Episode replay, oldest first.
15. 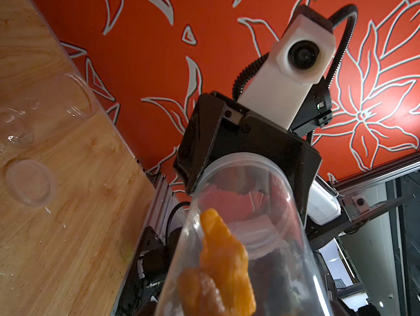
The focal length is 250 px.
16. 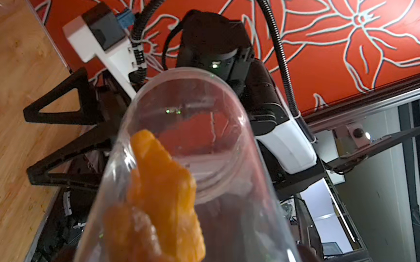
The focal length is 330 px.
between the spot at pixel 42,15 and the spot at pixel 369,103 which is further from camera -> Farther: the spot at pixel 369,103
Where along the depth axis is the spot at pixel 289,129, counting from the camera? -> It's about 465 mm away.
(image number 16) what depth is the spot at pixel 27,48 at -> Depth: 548 mm.
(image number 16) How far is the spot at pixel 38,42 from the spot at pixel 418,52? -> Best guess: 842 mm.
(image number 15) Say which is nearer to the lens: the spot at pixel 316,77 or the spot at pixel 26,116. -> The spot at pixel 316,77 is closer to the camera.
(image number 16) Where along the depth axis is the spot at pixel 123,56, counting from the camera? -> Approximately 310 mm.
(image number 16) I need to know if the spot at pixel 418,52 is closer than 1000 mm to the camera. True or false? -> True
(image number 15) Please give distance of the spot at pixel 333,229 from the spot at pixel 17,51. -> Around 655 mm, point to point.
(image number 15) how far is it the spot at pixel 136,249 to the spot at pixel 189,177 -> Roughly 427 mm.
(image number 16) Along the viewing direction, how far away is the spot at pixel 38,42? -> Close to 581 mm.
